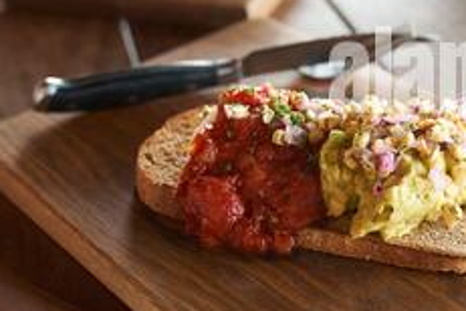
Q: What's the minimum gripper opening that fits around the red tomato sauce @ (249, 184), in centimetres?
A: approx. 5.8 centimetres
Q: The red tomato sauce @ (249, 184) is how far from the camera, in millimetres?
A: approx. 656 millimetres
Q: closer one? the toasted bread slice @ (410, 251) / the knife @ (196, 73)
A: the toasted bread slice
